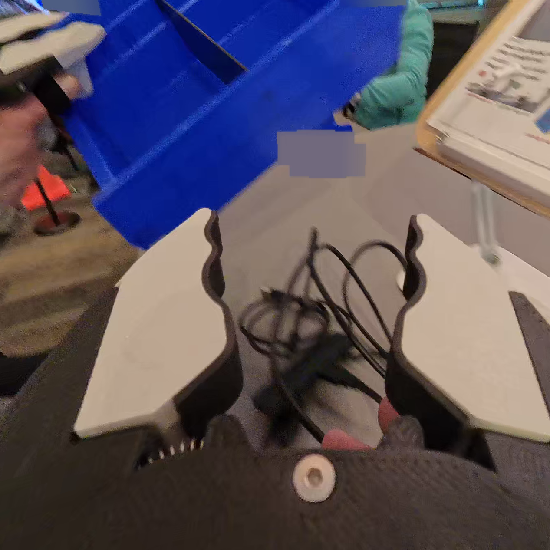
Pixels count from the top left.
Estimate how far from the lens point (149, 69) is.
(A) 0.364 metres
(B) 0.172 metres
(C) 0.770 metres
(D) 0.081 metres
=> (A) 0.364 metres
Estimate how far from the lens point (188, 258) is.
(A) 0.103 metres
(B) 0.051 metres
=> (A) 0.103 metres
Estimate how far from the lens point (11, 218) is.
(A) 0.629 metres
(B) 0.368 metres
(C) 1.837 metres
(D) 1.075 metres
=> (B) 0.368 metres
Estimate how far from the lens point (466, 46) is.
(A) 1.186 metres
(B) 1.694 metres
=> (A) 1.186 metres
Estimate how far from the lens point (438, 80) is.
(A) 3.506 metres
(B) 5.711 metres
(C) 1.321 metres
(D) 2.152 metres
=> (C) 1.321 metres
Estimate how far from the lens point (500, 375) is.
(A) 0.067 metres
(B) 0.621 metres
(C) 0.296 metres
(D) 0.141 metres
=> (A) 0.067 metres
